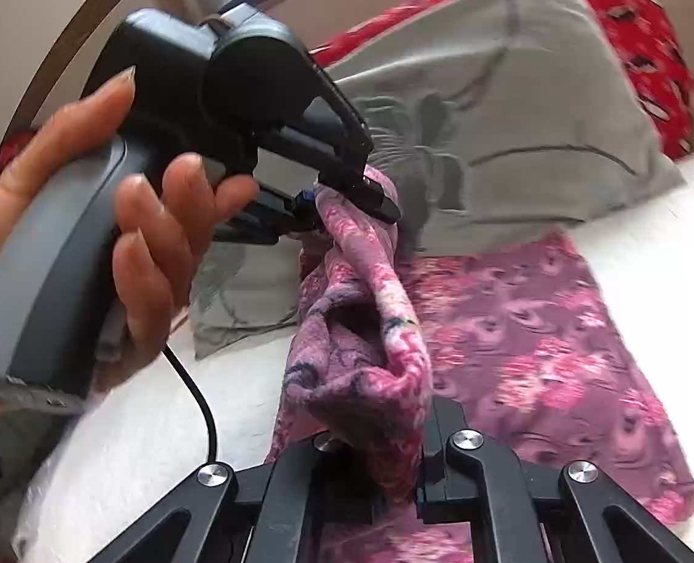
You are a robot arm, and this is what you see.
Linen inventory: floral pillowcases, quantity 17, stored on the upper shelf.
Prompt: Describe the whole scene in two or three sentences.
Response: A hand on the left holds a black and grey device whose jaws pinch the top of a purple and pink floral cloth, while black jaws at the bottom hold its lower part. More of the floral fabric lies flat on a white bed cover. Behind it are a grey pillow with a flower design and a red patterned fabric item.

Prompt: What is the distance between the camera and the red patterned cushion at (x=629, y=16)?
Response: 28.4 cm.

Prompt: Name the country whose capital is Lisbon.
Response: Portugal

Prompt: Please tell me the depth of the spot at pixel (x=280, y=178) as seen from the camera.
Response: 35.9 cm.

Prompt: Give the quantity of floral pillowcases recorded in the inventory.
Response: 17 pillowcases

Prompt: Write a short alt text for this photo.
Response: Handheld grippers work with floral fabric on a white bed, with a grey pillow behind.

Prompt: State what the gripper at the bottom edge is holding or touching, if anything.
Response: It is gripping a bunched-up piece of purple and pink floral fabric.

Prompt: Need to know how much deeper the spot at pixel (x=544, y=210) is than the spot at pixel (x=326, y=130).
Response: 14.9 cm.

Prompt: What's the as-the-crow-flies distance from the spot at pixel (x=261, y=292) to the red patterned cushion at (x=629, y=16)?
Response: 58.4 cm.

